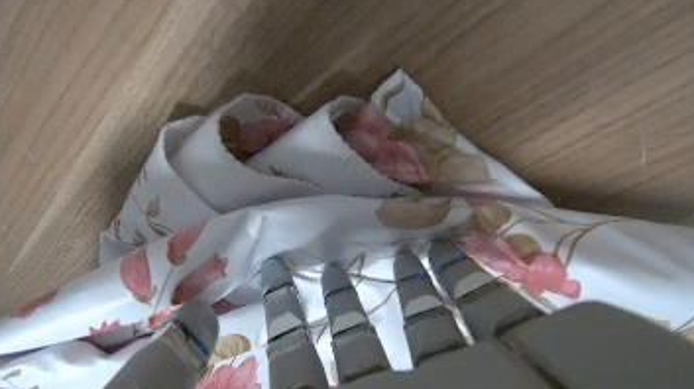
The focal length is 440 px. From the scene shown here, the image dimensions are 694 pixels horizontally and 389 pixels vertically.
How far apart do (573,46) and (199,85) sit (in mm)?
152

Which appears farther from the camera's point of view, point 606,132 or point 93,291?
point 606,132

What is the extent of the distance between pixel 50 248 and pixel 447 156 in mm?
333

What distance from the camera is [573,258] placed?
18.3 cm

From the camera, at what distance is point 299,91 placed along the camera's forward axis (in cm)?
20.2

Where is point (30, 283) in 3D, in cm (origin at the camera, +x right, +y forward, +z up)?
(-32.4, 40.6, -8.3)

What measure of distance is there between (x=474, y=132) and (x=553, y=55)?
0.134ft

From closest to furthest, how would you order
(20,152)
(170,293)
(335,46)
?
(170,293) → (335,46) → (20,152)

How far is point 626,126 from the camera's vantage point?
199 millimetres

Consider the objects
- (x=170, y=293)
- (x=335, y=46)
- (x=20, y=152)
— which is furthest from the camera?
(x=20, y=152)

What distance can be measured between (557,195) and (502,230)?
0.059 m

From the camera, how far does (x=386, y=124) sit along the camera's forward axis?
19.2 centimetres

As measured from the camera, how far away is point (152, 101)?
0.214m

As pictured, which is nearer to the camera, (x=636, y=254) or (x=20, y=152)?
(x=636, y=254)

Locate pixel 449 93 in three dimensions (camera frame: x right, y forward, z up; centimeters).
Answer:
(4.1, 19.5, 3.7)

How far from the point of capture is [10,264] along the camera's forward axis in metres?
0.378

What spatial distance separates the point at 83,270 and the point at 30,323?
23.9cm

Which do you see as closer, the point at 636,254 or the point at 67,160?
the point at 636,254

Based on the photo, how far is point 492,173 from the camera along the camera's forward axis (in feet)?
0.661

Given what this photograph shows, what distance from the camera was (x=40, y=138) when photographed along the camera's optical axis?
24.3 centimetres

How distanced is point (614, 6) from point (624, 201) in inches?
3.93

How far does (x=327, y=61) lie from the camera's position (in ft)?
0.625

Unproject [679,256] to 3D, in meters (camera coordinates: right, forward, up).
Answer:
(0.128, 0.185, -0.024)
